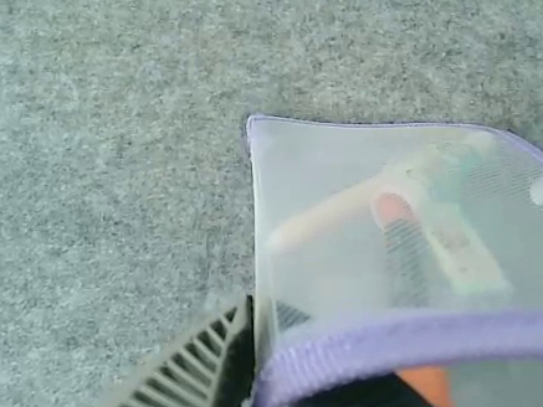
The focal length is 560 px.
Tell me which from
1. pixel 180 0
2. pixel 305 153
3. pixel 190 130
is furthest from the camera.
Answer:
pixel 180 0

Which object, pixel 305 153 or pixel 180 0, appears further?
pixel 180 0

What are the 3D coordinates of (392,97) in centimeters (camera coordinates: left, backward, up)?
(-6.5, -30.0, 5.7)

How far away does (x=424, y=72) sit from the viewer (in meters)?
0.302

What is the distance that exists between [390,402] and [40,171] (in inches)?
10.51

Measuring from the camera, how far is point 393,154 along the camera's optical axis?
0.878 feet

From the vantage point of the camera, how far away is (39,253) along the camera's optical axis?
299 mm

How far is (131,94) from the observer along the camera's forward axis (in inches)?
12.57

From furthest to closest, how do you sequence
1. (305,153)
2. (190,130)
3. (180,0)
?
(180,0) > (190,130) > (305,153)

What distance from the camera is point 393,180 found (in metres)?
0.257

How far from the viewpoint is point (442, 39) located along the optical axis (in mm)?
306

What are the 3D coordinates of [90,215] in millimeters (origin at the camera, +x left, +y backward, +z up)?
(95, -302, -6)

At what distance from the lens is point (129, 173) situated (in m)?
0.305

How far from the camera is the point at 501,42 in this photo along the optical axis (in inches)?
11.86

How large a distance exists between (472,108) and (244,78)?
124mm

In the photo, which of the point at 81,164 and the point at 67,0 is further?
the point at 67,0

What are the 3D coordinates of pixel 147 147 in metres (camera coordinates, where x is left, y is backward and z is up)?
(0.067, -0.308, 0.030)

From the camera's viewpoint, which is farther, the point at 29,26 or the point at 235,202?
the point at 29,26

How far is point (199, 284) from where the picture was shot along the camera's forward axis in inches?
11.16

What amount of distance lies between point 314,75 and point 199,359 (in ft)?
0.747

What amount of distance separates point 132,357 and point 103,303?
0.104 feet

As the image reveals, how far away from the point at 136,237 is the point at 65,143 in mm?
69
